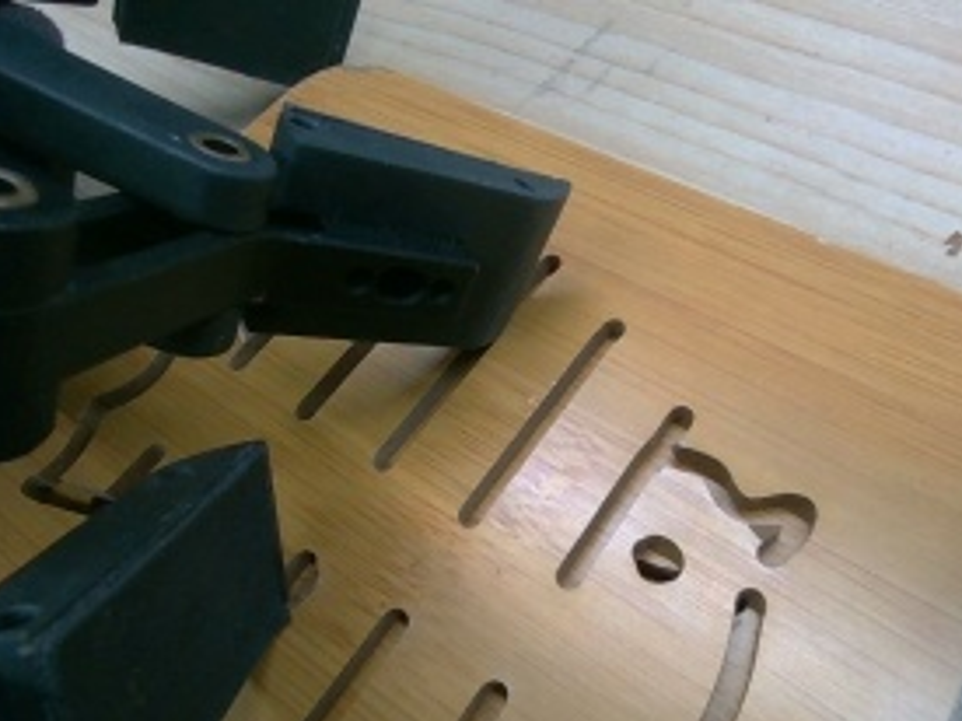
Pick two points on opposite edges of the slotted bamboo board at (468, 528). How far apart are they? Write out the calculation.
Real size ≈ 10.7 cm
Edges: (136, 400), (945, 713)
Size in the image = √((945 - 136)² + (713 - 400)²) = 867 px
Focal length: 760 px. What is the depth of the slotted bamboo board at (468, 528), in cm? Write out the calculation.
Depth = focal length · real size / size in the image = 760 · 10.7 / 867 = 9.4 cm
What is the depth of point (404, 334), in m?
0.086
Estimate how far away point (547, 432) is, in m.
0.092
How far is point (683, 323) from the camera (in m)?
0.107
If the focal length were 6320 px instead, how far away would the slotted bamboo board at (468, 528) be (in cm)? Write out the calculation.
Depth = focal length · real size / size in the image = 6320 · 10.7 / 867 = 78.0 cm
